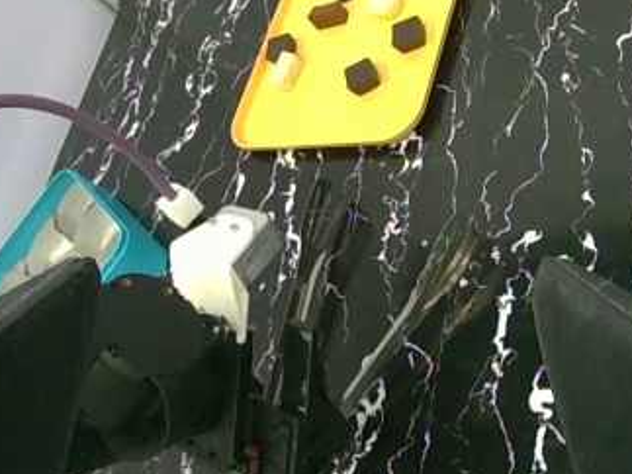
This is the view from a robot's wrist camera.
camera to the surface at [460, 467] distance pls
48.8 cm
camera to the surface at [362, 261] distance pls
60.5 cm
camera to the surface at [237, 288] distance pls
43.9 cm
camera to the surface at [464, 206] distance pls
56.9 cm
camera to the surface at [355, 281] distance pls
60.0 cm
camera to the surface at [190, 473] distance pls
61.7 cm
